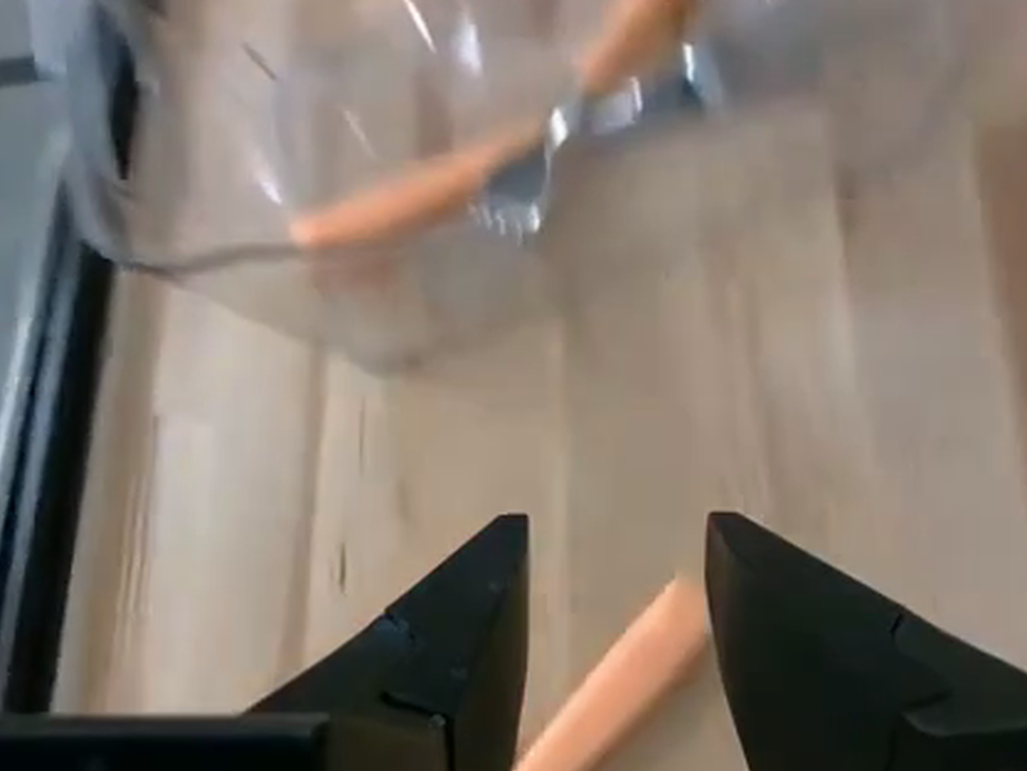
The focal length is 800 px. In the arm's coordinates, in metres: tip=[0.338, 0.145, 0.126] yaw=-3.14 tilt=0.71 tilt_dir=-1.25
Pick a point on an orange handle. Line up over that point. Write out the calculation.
Orange handle: at (607, 686)
Spot straight below the gripper: (708, 615)
Gap right in the picture ≈ -0.030 m
Gap up in the picture ≈ -0.020 m
Picture right, in the arm's axes = (cos(yaw), sin(yaw)) = (cos(-3.14), sin(-3.14)) = (-1.000, -0.002)
Picture up, in the arm's axes = (-sin(yaw), cos(yaw)) = (0.002, -1.000)
Move = gap right × picture right + gap up × picture up = -0.030 × (-1.000, -0.002) + (-0.020) × (0.002, -1.000) = (0.030, 0.020) m
New position = tip + move = (0.338, 0.145) + (0.030, 0.020) = (0.368, 0.165) m
Distance to move = √(0.030² + 0.020²) = 0.036 m
Lined up already (within 0.02 m)? 0.036 ≥ 0.02, so no
